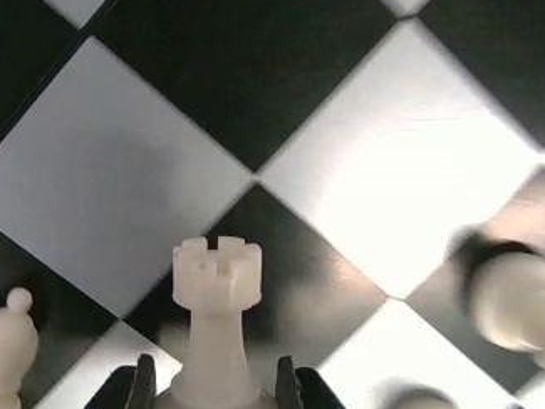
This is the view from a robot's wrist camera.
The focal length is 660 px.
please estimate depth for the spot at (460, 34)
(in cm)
~9.6 centimeters

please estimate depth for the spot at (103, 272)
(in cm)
~10.1 centimeters

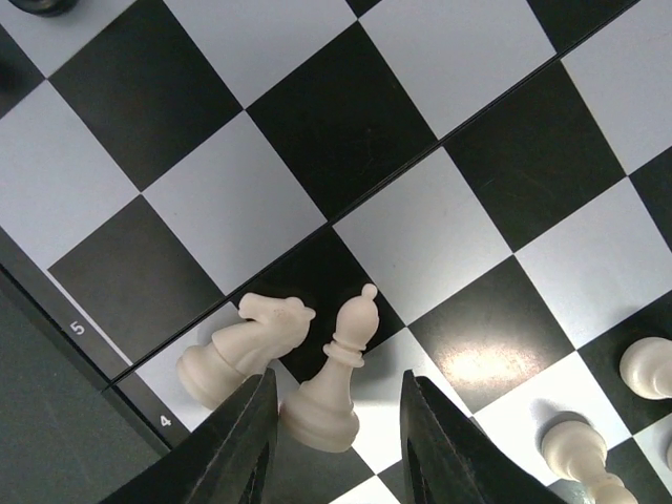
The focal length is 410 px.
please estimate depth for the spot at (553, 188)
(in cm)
~9.6 centimeters

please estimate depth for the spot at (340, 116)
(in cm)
~9.3 centimeters

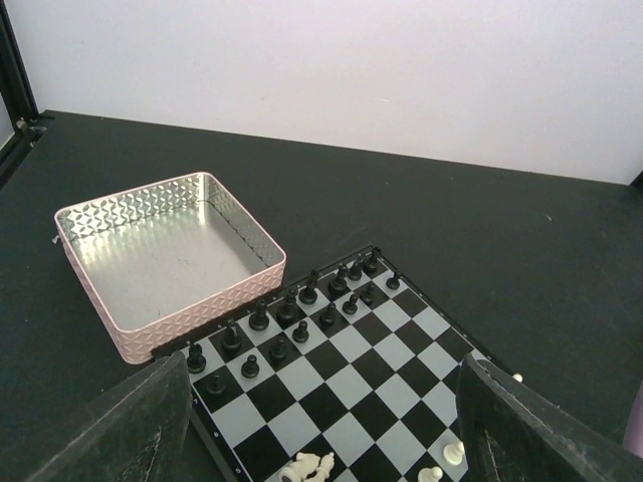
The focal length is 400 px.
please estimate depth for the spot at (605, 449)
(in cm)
~5.4 centimeters

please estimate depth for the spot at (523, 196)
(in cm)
~70.2 centimeters

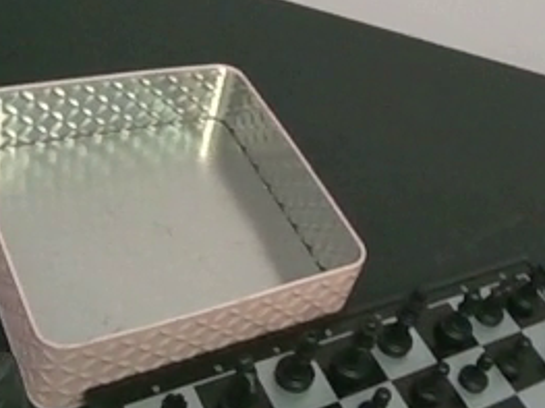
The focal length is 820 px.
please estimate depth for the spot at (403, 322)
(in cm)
~41.0 centimeters

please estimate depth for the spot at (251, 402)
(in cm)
~37.7 centimeters

